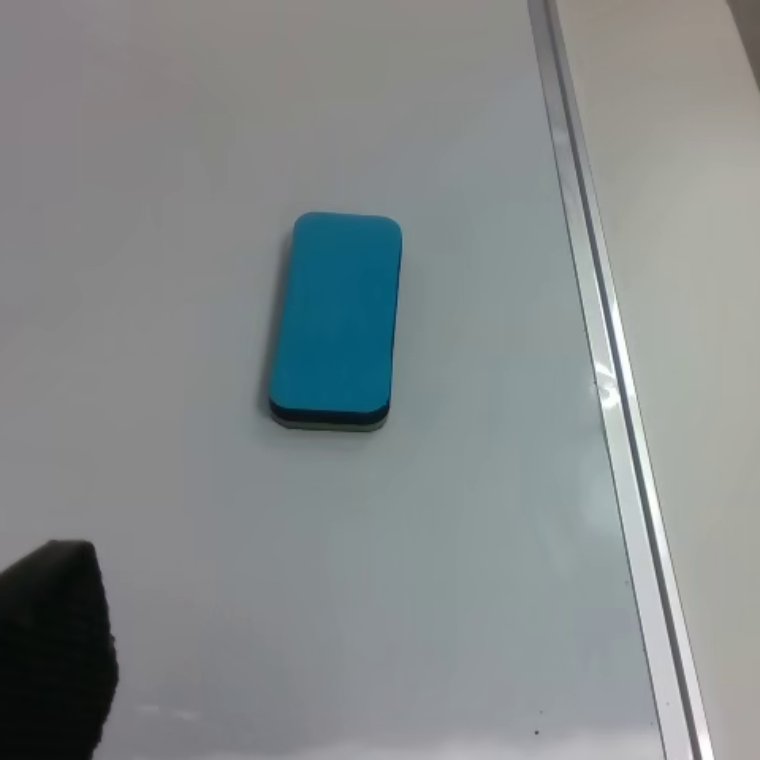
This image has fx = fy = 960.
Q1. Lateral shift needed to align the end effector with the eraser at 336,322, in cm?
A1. left by 6.4 cm

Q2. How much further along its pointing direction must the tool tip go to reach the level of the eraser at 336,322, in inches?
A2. approximately 12.6 in

